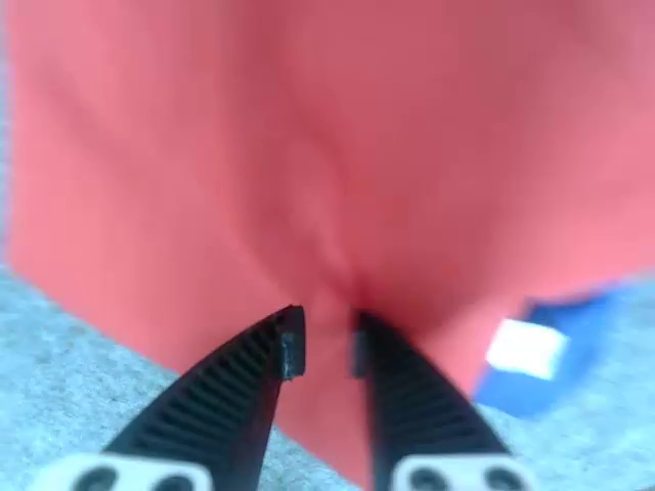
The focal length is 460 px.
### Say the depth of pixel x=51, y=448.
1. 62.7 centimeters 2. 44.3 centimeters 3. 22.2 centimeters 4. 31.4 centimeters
3.

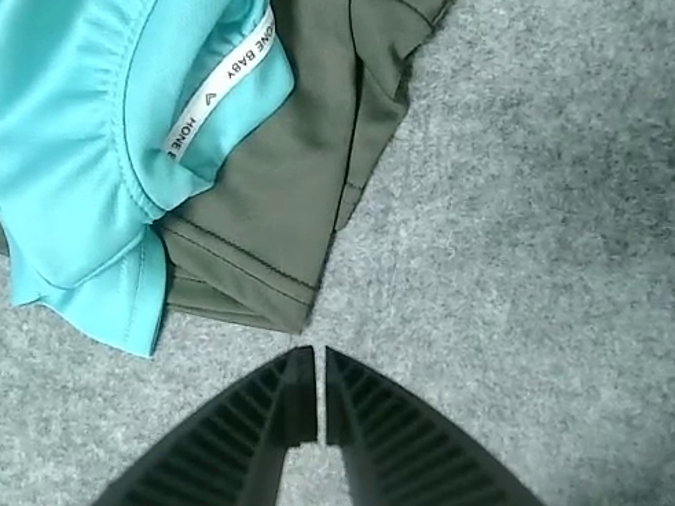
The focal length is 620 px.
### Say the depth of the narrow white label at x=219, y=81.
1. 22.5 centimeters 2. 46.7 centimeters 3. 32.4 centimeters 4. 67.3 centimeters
1.

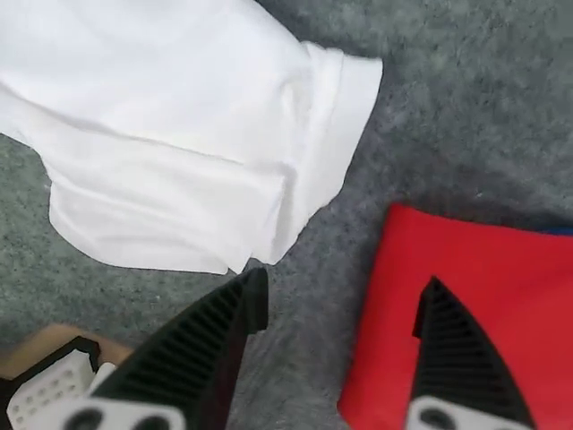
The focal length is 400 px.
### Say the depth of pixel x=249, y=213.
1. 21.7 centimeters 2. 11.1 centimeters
1.

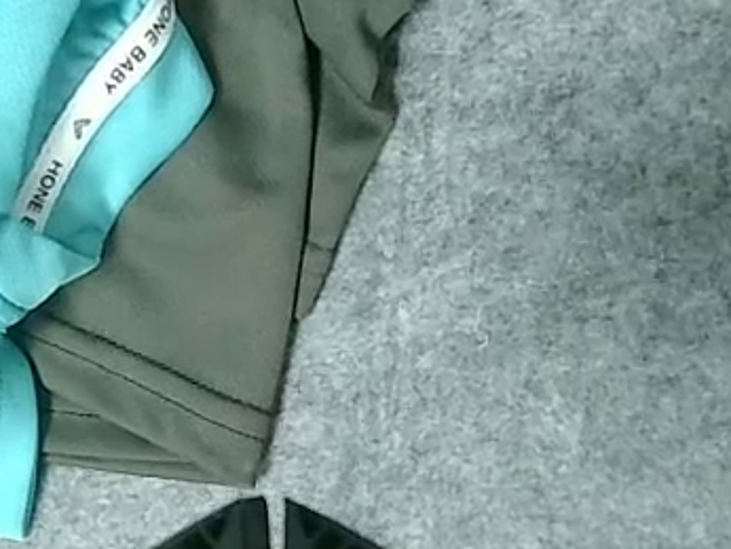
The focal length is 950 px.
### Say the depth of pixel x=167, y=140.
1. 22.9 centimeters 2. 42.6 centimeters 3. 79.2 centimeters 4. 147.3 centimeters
1.

